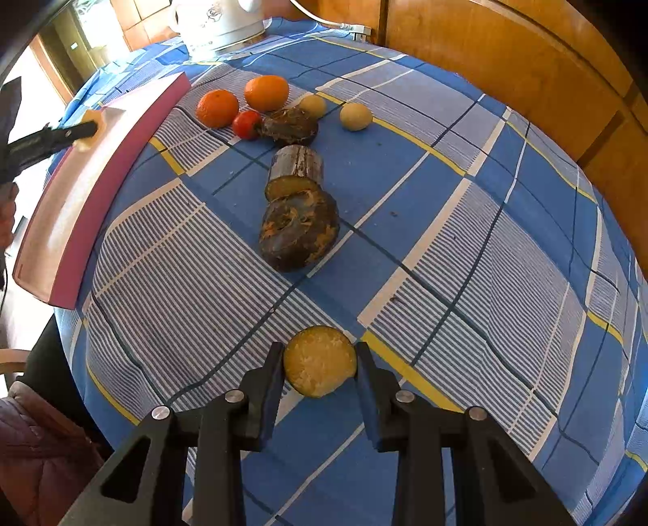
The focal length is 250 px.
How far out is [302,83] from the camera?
0.207 metres

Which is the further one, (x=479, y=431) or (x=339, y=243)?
(x=339, y=243)

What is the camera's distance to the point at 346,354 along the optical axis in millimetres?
106

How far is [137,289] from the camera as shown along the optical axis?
136 mm

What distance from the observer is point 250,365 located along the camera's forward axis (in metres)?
0.127

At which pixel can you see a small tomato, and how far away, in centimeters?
[247, 124], 16.3 centimeters

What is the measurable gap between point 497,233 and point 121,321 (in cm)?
26.6

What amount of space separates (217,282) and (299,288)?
5.0 centimetres

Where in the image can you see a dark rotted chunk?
(300,231)

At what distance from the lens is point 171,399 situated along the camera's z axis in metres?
0.101

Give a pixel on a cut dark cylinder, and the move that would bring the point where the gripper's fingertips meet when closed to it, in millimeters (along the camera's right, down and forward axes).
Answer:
(296, 166), offset (-14, -102, -1)

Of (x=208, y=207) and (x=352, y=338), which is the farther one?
(x=208, y=207)

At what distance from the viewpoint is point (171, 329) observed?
0.433 ft

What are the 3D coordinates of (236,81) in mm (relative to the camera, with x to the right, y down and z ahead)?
(-98, -242, 213)

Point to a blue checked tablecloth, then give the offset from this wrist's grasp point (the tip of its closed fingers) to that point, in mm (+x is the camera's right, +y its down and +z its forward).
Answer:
[466,227], offset (104, -76, 22)

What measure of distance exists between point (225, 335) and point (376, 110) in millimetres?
229

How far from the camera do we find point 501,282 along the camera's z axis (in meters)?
0.139

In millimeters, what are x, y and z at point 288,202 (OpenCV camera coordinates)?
(-16, -44, 129)

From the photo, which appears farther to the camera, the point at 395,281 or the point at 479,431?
the point at 395,281

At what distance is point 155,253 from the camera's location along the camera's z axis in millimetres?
146

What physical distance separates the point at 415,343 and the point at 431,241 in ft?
0.219
